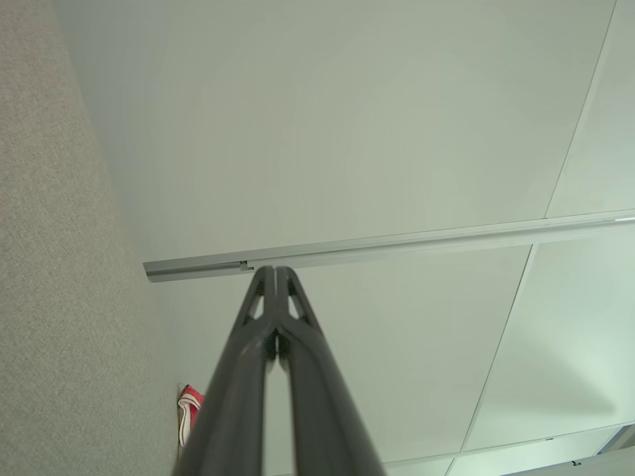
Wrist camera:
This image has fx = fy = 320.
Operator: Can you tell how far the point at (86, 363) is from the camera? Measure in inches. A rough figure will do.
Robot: approx. 9 inches
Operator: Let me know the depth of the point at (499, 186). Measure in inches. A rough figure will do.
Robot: approx. 32 inches
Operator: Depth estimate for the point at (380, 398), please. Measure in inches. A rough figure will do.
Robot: approx. 45 inches
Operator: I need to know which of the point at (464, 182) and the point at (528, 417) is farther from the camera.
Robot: the point at (528, 417)
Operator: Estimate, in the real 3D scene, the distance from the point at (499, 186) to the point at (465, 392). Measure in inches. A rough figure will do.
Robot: approx. 32 inches
